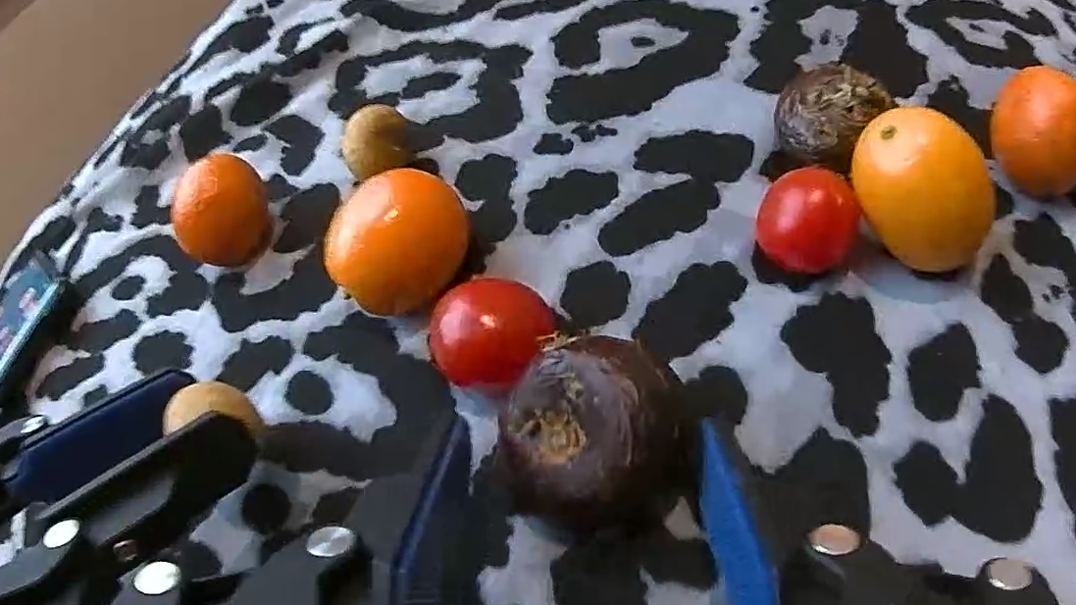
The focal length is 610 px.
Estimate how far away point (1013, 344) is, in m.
0.13
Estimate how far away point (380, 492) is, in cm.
9.2
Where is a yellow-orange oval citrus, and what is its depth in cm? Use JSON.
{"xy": [918, 175], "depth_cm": 12.4}
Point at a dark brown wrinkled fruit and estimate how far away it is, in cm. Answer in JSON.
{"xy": [591, 423], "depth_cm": 11.4}
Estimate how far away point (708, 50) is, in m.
0.21
